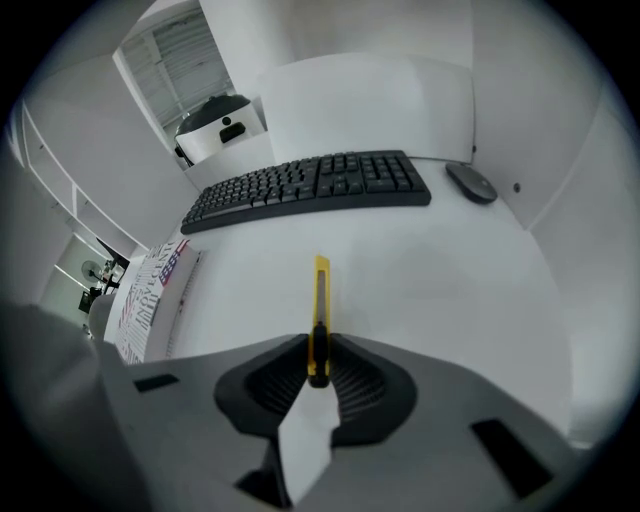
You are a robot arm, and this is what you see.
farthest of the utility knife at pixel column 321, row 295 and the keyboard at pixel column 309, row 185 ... the keyboard
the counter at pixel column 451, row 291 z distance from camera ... 11 centimeters
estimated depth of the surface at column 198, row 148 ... 62 centimeters
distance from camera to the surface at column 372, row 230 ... 16 centimeters
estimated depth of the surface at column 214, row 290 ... 16 centimeters
